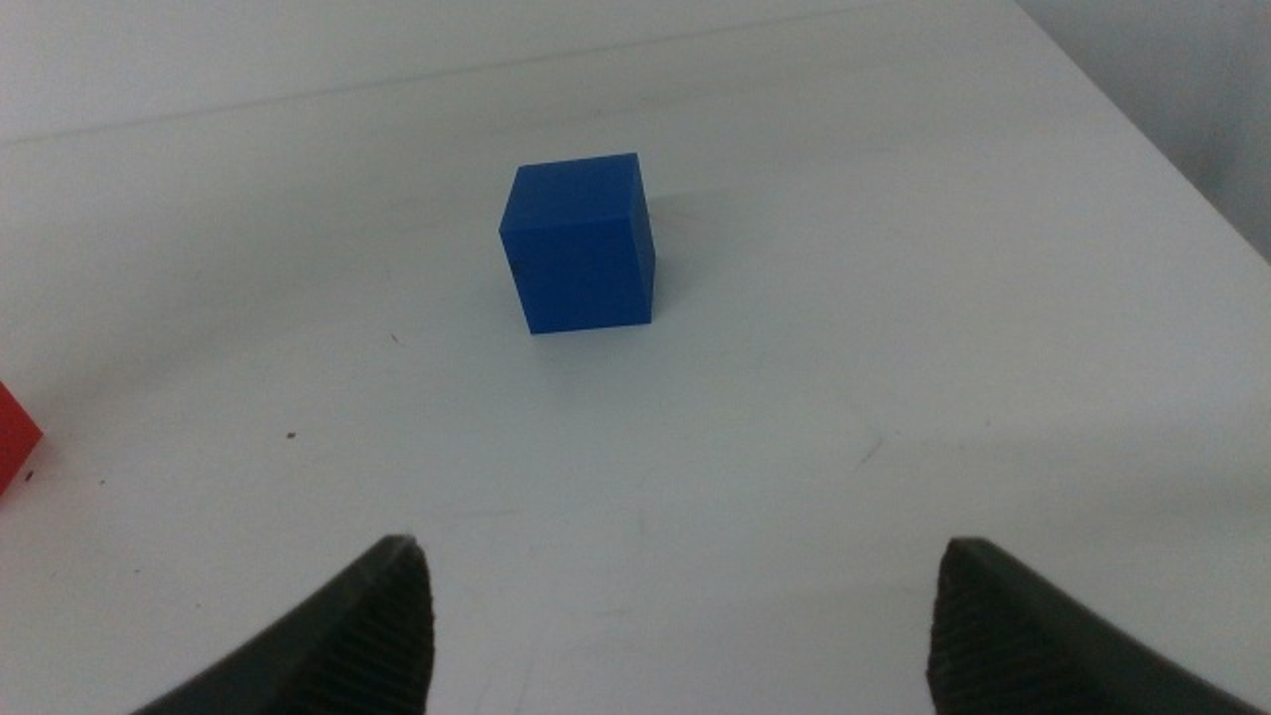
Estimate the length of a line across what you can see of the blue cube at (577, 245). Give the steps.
Real span ≈ 6.9 cm
Edge pixels: (568, 162), (587, 328)
Apparent span = √((587 − 568)² + (328 − 162)²) = 167 px
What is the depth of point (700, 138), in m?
0.482
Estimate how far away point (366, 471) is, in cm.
32.1
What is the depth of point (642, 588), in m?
0.261
